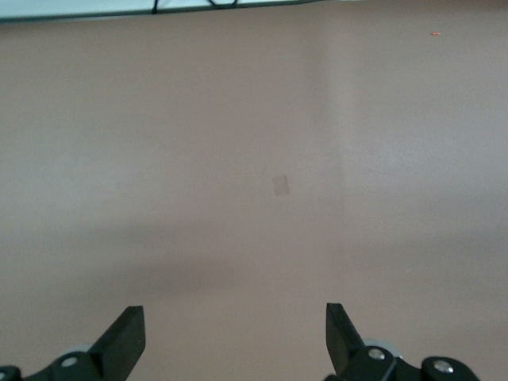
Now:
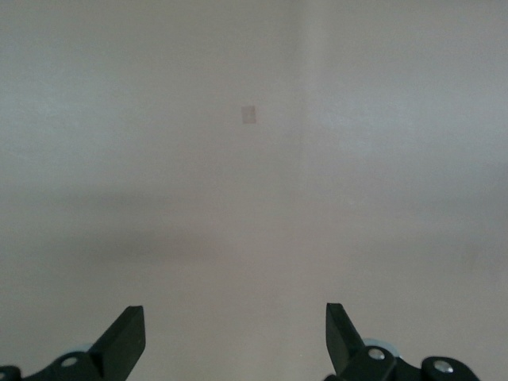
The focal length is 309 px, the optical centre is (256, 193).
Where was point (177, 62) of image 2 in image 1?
[198, 138]
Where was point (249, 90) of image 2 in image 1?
[278, 158]
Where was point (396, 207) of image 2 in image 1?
[461, 269]
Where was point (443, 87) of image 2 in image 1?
[494, 129]
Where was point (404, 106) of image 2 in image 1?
[453, 155]
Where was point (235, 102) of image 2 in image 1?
[264, 173]
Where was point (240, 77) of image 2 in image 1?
[268, 146]
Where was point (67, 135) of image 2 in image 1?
[89, 228]
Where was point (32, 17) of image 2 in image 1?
[51, 113]
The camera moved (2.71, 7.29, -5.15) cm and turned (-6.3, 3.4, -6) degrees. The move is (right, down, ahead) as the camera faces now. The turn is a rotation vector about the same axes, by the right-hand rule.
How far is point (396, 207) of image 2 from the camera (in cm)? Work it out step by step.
Same point in image 1: (461, 269)
Lens distortion: small
Without the rotation = (461, 269) rotated by (6.3, -3.4, 6) degrees = (425, 251)
Disparity in y = 251 - 207 = 44 px
Pixels from centre = 251 - 193 = 58 px
Depth = (focal length × move down - pixels from centre × move ahead) / disparity = (309 × 7.29 - 58 × (-5.15)) / 44 = (2252.61 - (-298.7)) / 44 = 2551.31 / 44 = 58.0 cm
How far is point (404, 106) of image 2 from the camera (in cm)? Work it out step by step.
Same point in image 1: (453, 155)
Lens distortion: small
Without the rotation = (453, 155) rotated by (6.3, -3.4, 6) degrees = (436, 142)
Disparity in y = 142 - 106 = 36 px
Pixels from centre = 142 - 193 = -51 px
Depth = (focal length × move down - pixels from centre × move ahead) / disparity = (309 × 7.29 - (-51) × (-5.15)) / 36 = (2252.61 - 262.65) / 36 = 1989.96 / 36 = 55.3 cm
